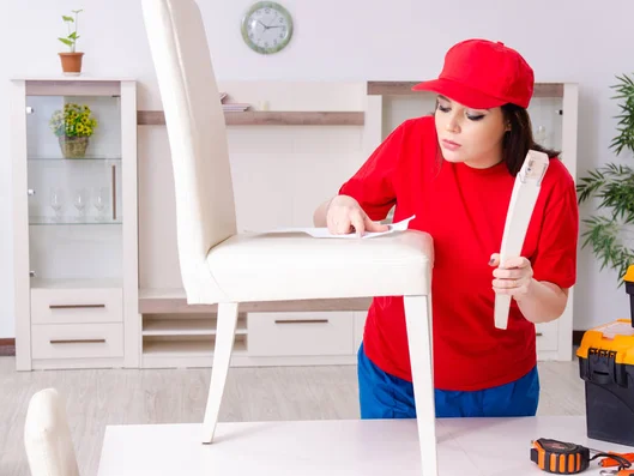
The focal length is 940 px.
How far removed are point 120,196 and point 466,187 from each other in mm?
3254

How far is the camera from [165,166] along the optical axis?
4.99 meters

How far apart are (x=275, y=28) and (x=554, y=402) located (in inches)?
94.9

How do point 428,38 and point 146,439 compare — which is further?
point 428,38

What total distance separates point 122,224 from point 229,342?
129 inches

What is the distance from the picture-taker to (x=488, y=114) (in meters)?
1.70

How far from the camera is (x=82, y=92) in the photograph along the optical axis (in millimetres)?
4679

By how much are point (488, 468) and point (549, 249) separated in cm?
45

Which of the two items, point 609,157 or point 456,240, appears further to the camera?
point 609,157

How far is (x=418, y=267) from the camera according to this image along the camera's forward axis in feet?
4.64

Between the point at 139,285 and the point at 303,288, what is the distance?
377cm

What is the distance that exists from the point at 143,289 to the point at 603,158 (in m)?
2.64

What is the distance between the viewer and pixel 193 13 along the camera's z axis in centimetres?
157

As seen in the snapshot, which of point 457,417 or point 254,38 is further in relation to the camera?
point 254,38

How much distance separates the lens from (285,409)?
4.09 meters

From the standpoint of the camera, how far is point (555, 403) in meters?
4.19

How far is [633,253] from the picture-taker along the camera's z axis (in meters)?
5.24

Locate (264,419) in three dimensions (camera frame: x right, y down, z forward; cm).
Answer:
(-22, 76, 398)

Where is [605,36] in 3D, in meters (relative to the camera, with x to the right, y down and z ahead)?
(1.60, -1.11, 5.24)

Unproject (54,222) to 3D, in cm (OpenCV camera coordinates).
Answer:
(-134, -8, 481)

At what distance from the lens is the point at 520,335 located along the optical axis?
1996 mm
